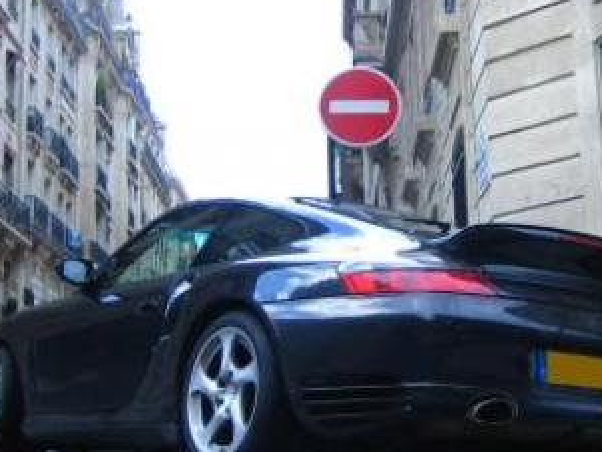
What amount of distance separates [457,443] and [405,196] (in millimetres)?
22116

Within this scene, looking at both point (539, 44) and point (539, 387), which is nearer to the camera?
point (539, 387)

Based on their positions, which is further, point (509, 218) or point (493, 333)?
point (509, 218)

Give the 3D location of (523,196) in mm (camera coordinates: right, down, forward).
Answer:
(2104, -282, 12104)

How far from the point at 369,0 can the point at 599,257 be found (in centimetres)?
3753

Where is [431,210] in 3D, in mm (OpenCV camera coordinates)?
(2177, -266, 21403)

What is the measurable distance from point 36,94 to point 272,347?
46.3 metres

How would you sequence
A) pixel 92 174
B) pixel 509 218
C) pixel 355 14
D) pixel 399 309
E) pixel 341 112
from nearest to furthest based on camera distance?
pixel 399 309
pixel 341 112
pixel 509 218
pixel 355 14
pixel 92 174

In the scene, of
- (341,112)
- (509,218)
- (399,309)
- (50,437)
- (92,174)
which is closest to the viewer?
(399,309)

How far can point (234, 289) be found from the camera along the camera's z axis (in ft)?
17.6

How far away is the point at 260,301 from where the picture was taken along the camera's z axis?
5.18m

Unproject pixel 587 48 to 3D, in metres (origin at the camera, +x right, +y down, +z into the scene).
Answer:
(2.63, -1.63, 11.71)

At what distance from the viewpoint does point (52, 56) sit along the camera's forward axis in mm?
53569

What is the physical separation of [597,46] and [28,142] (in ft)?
127

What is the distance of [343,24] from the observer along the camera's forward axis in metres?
61.1

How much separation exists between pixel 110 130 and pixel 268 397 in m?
63.2

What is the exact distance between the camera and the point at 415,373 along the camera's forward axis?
4781mm

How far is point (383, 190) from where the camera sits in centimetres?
3641

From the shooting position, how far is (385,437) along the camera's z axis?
15.9 feet

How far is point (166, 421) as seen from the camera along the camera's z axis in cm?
569

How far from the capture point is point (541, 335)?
16.3ft

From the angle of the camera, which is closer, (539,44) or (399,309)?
(399,309)

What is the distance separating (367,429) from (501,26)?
27.4 feet
